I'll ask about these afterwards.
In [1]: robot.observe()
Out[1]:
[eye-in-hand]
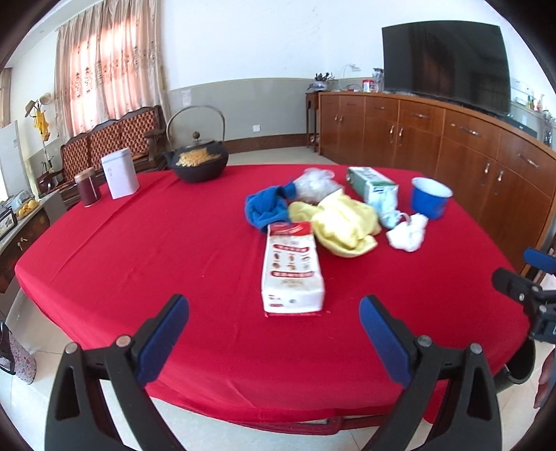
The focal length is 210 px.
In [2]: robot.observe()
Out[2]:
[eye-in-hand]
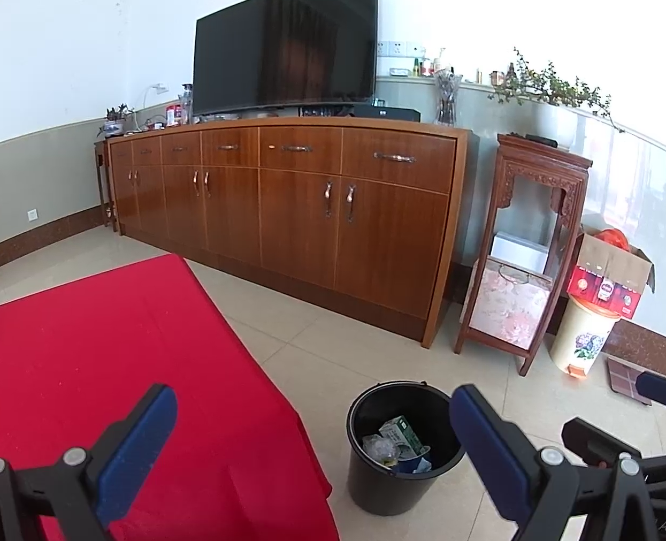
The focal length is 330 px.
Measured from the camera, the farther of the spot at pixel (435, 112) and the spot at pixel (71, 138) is the spot at pixel (71, 138).
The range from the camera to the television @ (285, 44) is 1297 millimeters.
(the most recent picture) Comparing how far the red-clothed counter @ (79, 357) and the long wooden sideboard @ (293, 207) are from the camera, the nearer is the red-clothed counter.
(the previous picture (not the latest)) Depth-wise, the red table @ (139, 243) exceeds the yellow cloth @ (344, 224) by 65 millimeters.
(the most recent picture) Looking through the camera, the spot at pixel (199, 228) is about 1603 millimeters away.
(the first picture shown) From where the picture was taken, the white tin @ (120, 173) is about 438 millimeters away.
